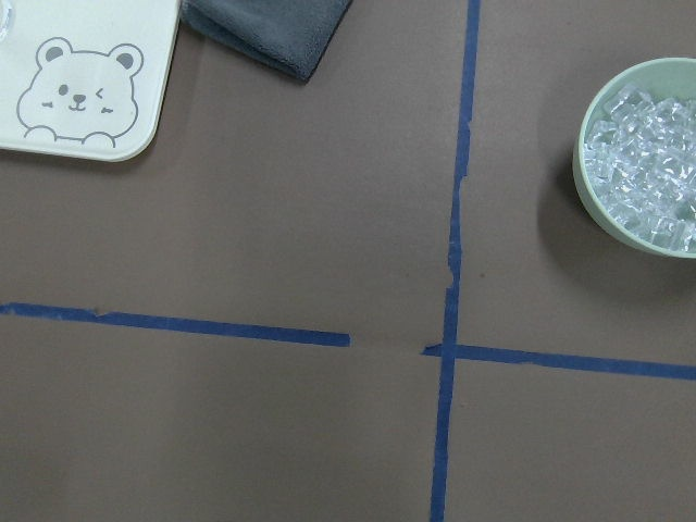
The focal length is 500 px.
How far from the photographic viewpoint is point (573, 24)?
40.1 centimetres

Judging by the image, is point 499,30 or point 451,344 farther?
point 499,30

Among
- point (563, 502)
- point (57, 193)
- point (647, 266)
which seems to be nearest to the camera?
point (563, 502)

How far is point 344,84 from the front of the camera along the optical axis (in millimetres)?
402

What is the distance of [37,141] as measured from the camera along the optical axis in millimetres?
405

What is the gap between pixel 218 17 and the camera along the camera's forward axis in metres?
0.397

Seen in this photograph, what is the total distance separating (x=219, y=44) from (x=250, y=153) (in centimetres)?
10.0

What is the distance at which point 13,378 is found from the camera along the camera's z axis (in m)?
0.377

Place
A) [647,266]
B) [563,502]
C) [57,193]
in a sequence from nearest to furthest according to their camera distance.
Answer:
[563,502] → [647,266] → [57,193]

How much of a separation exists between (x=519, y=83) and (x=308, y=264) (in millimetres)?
218

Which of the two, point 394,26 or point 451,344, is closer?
point 451,344

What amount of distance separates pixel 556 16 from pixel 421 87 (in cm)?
12.4

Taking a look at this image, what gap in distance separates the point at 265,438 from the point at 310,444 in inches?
1.28

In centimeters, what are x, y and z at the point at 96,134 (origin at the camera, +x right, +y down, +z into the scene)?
(-20.3, -10.1, 40.4)

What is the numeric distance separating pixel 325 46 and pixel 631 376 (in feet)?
1.112

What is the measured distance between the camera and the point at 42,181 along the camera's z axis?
1.316 feet

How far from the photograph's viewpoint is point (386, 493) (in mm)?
352

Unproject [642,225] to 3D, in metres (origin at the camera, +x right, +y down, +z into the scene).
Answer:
(0.195, -0.023, 0.335)

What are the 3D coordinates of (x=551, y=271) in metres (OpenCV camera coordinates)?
(0.149, 0.009, 0.370)

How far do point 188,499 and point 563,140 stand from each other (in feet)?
1.259

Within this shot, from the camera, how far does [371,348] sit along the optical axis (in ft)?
1.208

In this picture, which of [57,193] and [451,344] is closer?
[451,344]

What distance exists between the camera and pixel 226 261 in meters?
0.384
